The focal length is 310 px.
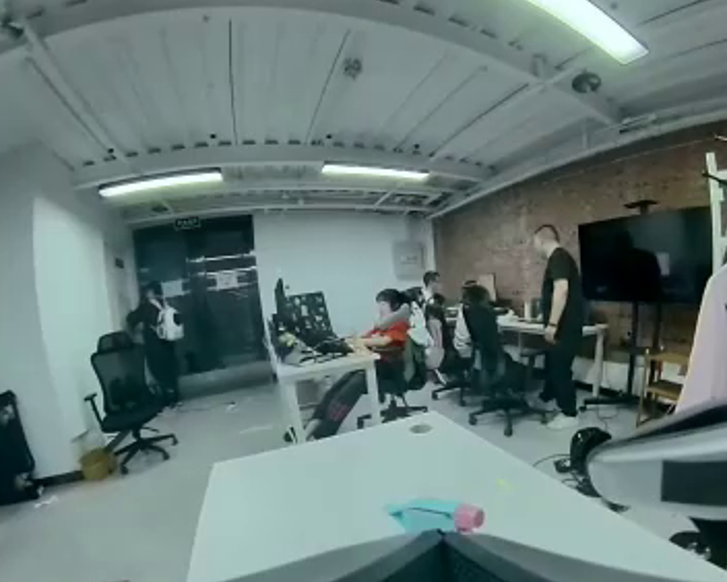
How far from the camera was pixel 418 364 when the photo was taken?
2.416 m

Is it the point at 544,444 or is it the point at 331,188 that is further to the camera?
the point at 331,188

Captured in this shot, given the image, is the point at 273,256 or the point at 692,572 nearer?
the point at 692,572

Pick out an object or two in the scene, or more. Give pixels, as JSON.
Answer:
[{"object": "bottle", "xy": [430, 514]}]

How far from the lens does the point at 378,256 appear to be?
18.563 ft

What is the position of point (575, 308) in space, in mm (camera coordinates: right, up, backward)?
(1544, -56, -1990)

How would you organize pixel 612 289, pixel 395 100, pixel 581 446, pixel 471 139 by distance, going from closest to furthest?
pixel 581 446, pixel 612 289, pixel 395 100, pixel 471 139

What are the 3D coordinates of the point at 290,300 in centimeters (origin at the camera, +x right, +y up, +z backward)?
(-46.5, -5.0, -203.8)

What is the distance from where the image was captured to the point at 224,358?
190.44 inches

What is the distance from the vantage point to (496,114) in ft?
9.859

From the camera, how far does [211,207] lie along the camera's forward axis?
185.33 inches

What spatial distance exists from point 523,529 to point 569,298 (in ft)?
6.988

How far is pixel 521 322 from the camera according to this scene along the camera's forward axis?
321.2cm

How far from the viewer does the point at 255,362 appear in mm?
4968

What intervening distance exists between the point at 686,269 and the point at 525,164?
2.556 m

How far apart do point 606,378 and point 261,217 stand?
17.356ft

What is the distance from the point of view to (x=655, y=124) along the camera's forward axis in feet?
6.662

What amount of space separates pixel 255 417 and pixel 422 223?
4.369 meters
